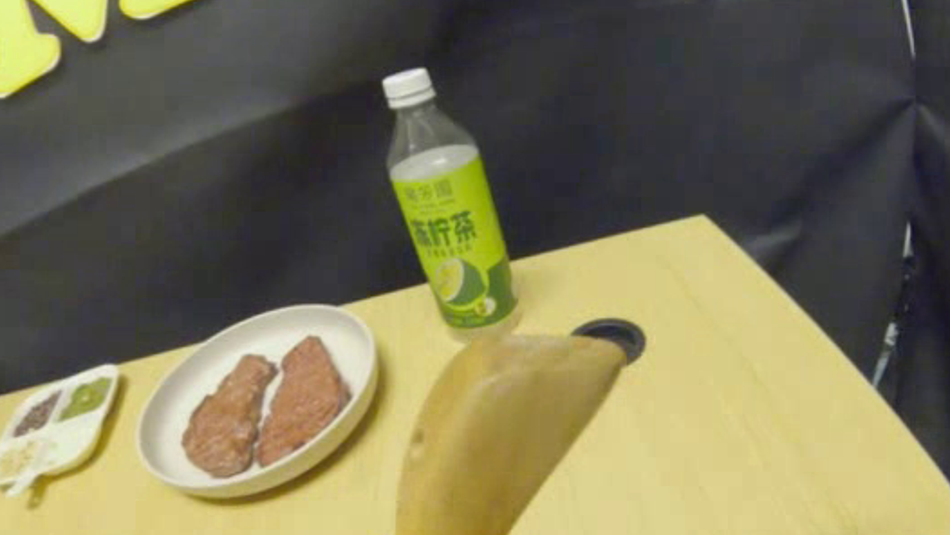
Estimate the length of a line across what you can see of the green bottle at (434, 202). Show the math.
Physical size ~ 5.7 cm
Edge pixels: (402, 211), (487, 188)
Size in pixels = sqrt((487 - 402)**2 + (211 - 188)**2) = 88 px
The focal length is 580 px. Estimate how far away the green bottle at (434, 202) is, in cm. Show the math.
Distance from the camera = focal length * physical size / size in pixels = 580 * 5.7 / 88 = 37.6 cm
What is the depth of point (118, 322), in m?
0.67
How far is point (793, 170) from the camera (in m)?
0.58
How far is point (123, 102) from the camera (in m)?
0.53
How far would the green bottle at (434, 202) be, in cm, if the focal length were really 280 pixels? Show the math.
Distance from the camera = focal length * physical size / size in pixels = 280 * 5.7 / 88 = 18.1 cm
